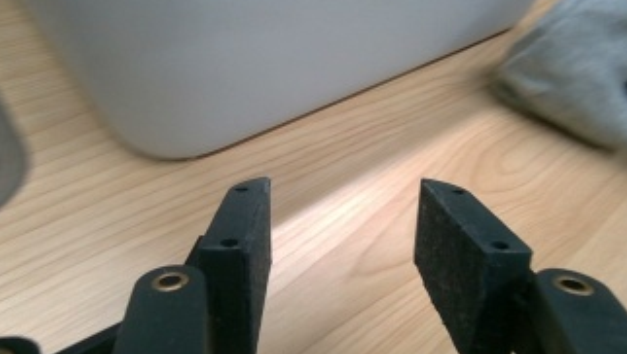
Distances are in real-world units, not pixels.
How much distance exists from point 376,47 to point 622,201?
139mm

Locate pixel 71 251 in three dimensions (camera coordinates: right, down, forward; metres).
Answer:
(-0.079, 0.025, 0.135)

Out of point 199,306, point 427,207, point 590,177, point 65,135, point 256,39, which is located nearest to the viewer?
point 199,306

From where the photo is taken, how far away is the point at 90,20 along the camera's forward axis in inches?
4.70

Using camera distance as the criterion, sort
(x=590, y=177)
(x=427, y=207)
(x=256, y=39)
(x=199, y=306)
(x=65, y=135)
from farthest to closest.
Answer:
(x=590, y=177)
(x=65, y=135)
(x=256, y=39)
(x=427, y=207)
(x=199, y=306)

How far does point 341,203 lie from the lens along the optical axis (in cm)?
17.1

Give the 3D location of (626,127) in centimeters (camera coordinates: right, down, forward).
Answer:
(15.2, -2.4, 20.9)

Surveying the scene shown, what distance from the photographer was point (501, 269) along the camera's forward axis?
70 mm

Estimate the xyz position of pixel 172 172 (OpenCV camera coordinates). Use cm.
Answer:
(-5.5, -0.2, 16.4)

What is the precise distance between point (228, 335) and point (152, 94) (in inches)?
3.49

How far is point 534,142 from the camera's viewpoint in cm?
22.3

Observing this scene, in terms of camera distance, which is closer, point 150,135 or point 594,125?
point 150,135

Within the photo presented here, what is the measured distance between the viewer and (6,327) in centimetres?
11.7

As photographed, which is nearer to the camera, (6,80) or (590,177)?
(6,80)

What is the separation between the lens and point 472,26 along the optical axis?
25.0 cm

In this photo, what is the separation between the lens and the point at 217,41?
13.0 cm

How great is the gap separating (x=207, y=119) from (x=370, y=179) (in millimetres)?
73

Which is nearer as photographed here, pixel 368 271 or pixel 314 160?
pixel 368 271

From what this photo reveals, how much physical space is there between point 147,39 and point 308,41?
0.06m

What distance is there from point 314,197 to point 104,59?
0.09 m

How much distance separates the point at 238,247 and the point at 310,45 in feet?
0.35

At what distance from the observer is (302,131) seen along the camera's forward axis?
0.19m

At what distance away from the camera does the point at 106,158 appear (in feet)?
0.53
